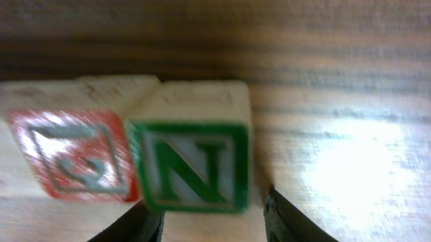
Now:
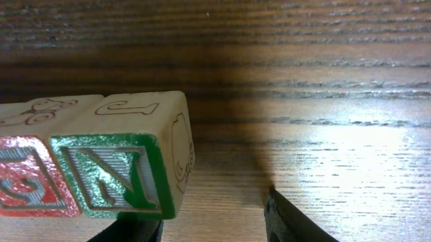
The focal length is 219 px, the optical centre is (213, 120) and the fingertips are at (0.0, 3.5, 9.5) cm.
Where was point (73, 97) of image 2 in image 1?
[124, 77]
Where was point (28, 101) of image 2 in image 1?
[76, 78]
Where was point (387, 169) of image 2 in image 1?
out of view
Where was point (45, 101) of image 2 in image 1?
[96, 80]
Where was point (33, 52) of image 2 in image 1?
[89, 26]
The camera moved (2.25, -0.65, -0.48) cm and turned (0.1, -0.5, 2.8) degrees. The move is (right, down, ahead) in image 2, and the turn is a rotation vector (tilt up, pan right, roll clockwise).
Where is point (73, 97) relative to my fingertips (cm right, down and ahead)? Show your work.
Same point in image 1: (124, 77)
Lens distortion: small
Corrected for the turn = (124, 77) rotated by (-0.1, 0.5, -2.8) degrees = (124, 82)
Parallax in x = 124 - 73 = 51 px
Pixels from centre = 124 - 213 = -89 px
Depth = (focal length × move right - pixels from centre × move ahead) / parallax = (219 × 2.25 - (-89) × (-0.48)) / 51 = (492.75 - 42.72) / 51 = 450.03 / 51 = 8.8 cm
Right of the camera = (x - centre x) × depth / focal length = (73 - 213) × 8.8 / 219 = -5.6 cm
Down from the camera = (y - centre y) × depth / focal length = (97 - 120) × 8.8 / 219 = -0.9 cm
Offset = (right, down, depth) - fingertips = (-5.6, -0.9, 8.8) - (0.0, 3.5, 9.5) = (-5.6, -4.4, -0.7) cm
If I closed now, would that point be between the fingertips? no
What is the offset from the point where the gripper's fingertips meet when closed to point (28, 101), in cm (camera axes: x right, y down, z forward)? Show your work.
Same point in image 1: (76, 78)
Lens distortion: small
Corrected for the turn = (76, 78) rotated by (-0.1, 0.5, -2.8) degrees = (77, 85)
Parallax in x = 77 - 28 = 49 px
Pixels from centre = 77 - 213 = -136 px
Depth = (focal length × move right - pixels from centre × move ahead) / parallax = (219 × 2.25 - (-136) × (-0.48)) / 49 = (492.75 - 65.28) / 49 = 427.47 / 49 = 8.7 cm
Right of the camera = (x - centre x) × depth / focal length = (28 - 213) × 8.7 / 219 = -7.3 cm
Down from the camera = (y - centre y) × depth / focal length = (101 - 120) × 8.7 / 219 = -0.8 cm
Offset = (right, down, depth) - fingertips = (-7.3, -0.8, 8.7) - (0.0, 3.5, 9.5) = (-7.3, -4.3, -0.8) cm
If I closed now, would that point be between the fingertips? no
